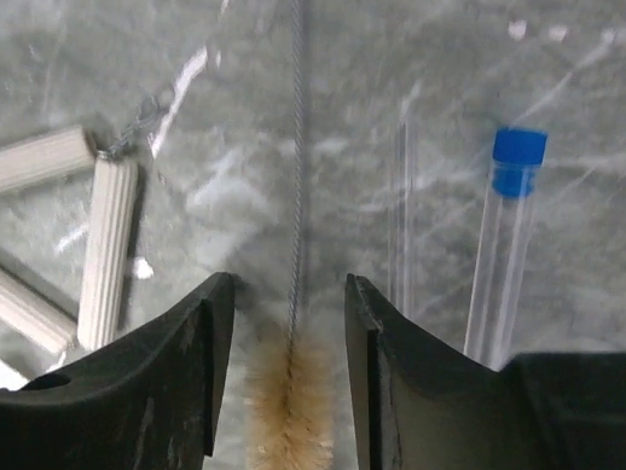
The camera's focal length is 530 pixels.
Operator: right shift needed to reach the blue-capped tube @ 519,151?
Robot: Yes.
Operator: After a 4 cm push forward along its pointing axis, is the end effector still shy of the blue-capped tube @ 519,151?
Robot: No.
